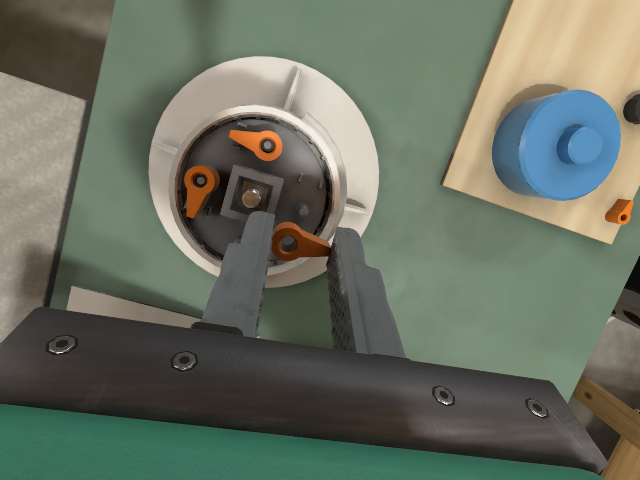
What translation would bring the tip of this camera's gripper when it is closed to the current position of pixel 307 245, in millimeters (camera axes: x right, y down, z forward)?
(3, 3, -5)

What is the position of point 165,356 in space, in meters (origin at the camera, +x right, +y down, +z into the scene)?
(-0.028, 0.021, 0.068)

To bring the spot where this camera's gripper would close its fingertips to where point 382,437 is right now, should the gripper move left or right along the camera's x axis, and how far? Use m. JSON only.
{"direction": "right", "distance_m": 0.019}

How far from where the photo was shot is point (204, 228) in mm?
205

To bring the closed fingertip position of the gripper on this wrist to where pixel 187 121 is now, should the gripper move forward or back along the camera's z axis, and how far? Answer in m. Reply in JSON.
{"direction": "forward", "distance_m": 0.175}

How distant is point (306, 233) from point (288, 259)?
0.02m

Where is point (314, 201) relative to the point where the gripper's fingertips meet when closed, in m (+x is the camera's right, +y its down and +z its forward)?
(0.005, -0.021, 0.043)

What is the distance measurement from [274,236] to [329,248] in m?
0.02

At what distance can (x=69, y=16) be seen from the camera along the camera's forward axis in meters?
1.06

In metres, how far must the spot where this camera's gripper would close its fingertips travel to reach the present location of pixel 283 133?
0.07

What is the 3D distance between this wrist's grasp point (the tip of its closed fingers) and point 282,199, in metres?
0.05

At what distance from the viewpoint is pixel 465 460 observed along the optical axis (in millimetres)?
64

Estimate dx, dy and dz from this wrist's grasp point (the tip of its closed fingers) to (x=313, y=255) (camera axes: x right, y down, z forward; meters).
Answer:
(0.005, 0.007, -0.004)

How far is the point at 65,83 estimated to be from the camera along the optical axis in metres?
1.09

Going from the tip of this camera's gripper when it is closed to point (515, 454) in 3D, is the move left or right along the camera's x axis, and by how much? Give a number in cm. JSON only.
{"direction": "right", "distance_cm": 4.3}

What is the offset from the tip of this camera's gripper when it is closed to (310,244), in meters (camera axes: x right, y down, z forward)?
(0.004, 0.002, -0.005)

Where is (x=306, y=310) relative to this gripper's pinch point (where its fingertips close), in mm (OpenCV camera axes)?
(-7, 76, 240)

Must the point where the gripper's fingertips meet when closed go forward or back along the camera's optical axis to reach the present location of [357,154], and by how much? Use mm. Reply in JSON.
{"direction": "forward", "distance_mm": 197}

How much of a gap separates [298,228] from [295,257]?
0.01 meters

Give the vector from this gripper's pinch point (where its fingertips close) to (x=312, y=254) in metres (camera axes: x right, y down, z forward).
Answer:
(0.005, 0.006, -0.004)
